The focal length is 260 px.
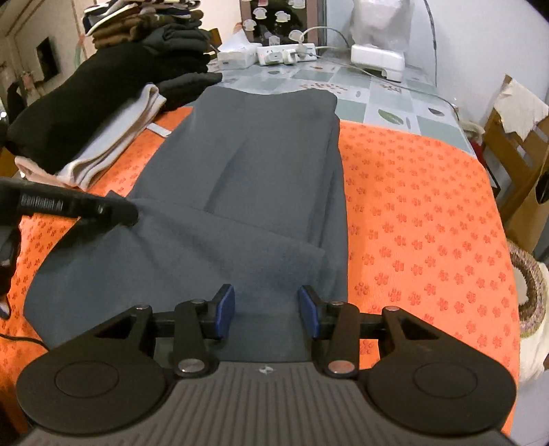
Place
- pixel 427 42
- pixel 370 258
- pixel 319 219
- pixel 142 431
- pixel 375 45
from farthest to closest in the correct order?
pixel 427 42 → pixel 375 45 → pixel 370 258 → pixel 319 219 → pixel 142 431

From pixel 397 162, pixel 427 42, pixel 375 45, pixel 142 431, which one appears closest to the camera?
pixel 142 431

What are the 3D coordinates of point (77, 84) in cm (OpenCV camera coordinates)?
(-30.7, -23.8, 27.7)

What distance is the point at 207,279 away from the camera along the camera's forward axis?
15.5cm

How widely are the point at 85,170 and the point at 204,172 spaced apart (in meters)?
0.231

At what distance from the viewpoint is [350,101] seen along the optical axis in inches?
16.81

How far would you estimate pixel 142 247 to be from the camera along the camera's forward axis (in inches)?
6.72

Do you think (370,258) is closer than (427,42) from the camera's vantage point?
Yes

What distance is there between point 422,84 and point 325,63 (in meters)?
0.301

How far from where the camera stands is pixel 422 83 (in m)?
0.552

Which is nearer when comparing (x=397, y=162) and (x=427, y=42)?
(x=397, y=162)

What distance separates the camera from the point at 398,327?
0.075 meters

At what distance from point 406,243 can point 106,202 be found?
26.2 centimetres

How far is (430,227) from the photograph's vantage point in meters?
0.217

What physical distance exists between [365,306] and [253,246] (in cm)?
9.5

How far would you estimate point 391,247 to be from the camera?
0.207m

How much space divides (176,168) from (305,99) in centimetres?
14.5

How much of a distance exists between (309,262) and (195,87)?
50.1 cm

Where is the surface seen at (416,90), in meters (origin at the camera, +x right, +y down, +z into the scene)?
(0.376, -0.356, 0.497)

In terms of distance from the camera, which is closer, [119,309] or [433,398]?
[433,398]

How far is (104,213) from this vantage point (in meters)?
0.173

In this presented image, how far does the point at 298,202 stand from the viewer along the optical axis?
0.583ft

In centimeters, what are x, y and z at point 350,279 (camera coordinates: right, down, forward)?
(6.5, 3.7, 19.1)
